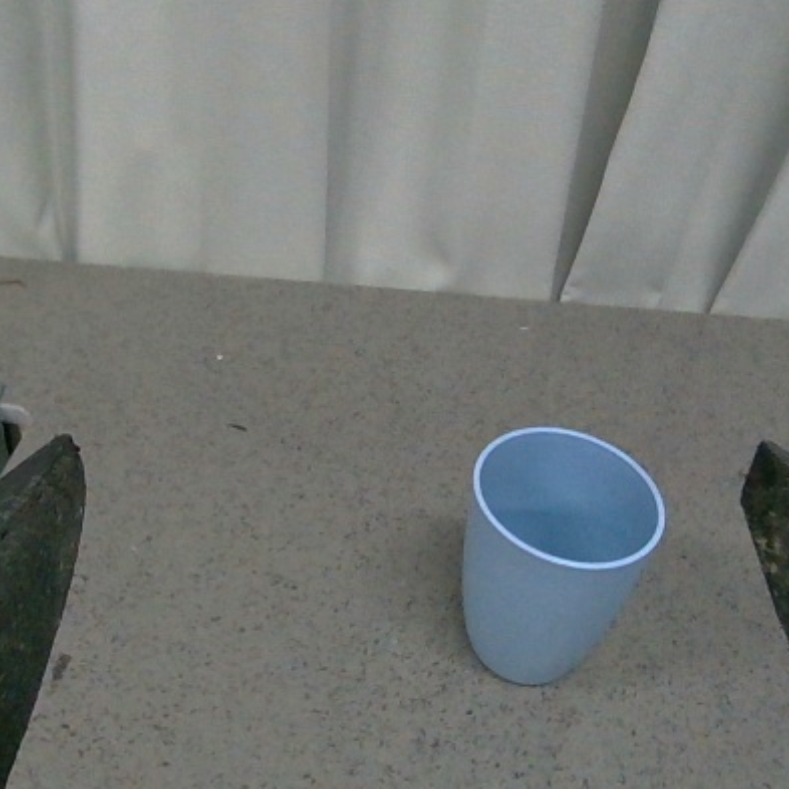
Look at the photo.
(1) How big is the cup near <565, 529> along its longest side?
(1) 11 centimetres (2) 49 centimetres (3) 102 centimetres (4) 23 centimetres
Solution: (1) 11 centimetres
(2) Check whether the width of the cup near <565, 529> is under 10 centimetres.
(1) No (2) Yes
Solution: (2) Yes
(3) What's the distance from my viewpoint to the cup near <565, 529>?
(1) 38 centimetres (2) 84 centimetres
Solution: (1) 38 centimetres
